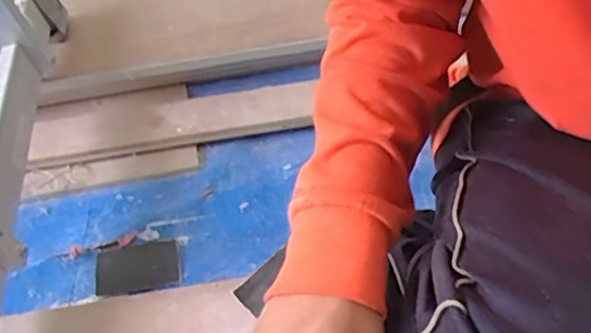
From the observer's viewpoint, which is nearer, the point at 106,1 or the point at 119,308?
the point at 119,308

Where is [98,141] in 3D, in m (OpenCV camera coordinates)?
(-0.279, -0.036, 0.864)

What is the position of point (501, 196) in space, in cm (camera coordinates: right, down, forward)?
(10.2, 1.5, 30.4)

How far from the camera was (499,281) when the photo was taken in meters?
0.252

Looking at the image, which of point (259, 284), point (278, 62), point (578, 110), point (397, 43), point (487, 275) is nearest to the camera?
point (487, 275)

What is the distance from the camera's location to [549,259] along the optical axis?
24.3 centimetres

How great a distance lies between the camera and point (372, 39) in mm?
376

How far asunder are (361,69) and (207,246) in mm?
427

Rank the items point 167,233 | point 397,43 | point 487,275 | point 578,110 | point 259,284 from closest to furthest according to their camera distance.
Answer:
1. point 487,275
2. point 578,110
3. point 397,43
4. point 259,284
5. point 167,233

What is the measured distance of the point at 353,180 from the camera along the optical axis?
33.3 cm

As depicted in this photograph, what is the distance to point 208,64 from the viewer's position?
0.931 metres

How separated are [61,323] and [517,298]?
0.532m

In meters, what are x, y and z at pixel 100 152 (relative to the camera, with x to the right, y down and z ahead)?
(-0.270, -0.020, 0.849)

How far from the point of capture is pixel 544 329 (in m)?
0.218

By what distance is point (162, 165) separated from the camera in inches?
33.94

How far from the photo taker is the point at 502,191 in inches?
12.05

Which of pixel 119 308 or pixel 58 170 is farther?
pixel 58 170

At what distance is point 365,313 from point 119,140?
2.089 feet

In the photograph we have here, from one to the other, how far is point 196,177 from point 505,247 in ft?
1.975

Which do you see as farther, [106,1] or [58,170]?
[106,1]

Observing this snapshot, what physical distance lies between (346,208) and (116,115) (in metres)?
0.664

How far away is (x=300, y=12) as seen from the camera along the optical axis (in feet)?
3.204

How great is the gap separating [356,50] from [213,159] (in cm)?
49.9
